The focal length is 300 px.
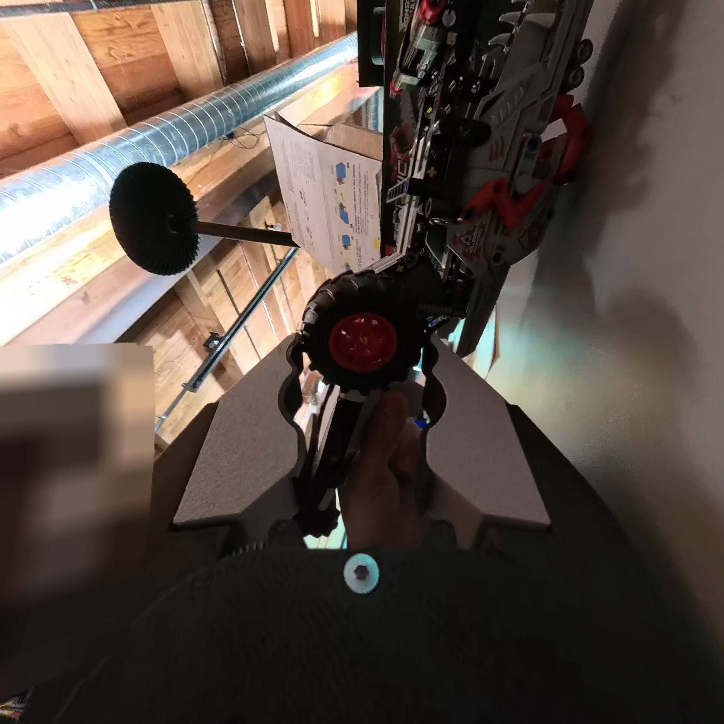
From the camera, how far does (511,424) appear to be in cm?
8.3

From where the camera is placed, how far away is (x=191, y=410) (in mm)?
3758

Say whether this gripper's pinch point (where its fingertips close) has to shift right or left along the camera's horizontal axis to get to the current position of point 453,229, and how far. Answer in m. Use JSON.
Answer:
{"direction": "right", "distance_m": 0.044}

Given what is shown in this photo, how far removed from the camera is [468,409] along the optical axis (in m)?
0.09

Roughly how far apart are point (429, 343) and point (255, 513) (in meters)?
0.09

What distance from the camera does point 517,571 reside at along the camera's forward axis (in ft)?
0.17

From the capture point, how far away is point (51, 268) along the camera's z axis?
1725 millimetres

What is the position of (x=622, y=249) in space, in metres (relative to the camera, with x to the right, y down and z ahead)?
(0.081, -0.035, 0.095)

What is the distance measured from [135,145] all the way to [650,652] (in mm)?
2570

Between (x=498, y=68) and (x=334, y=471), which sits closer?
(x=498, y=68)

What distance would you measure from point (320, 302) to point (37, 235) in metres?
2.08

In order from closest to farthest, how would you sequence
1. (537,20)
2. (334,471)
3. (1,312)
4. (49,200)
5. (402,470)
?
(537,20) < (334,471) < (402,470) < (49,200) < (1,312)

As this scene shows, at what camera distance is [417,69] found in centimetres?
14.2

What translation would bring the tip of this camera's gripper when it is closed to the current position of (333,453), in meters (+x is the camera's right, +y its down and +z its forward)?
(-0.016, 0.066, 0.019)

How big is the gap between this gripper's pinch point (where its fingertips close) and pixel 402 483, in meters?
0.11

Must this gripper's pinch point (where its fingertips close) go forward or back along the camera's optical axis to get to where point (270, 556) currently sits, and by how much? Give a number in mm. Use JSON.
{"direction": "back", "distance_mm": 101}

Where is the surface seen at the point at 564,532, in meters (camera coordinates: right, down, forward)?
(0.040, 0.033, 0.059)

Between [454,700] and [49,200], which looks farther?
[49,200]

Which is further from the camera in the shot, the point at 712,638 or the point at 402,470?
the point at 402,470

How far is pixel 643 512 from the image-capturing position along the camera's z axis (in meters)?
0.07

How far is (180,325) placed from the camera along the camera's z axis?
10.945ft

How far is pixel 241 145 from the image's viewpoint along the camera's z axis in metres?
2.87

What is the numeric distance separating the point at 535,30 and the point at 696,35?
0.184 feet

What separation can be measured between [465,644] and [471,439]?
1.71 inches

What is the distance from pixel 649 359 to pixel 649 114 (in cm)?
8.2

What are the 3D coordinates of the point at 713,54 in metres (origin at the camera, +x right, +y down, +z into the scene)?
(0.085, -0.074, 0.073)

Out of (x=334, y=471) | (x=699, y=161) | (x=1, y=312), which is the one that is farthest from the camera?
(x=1, y=312)
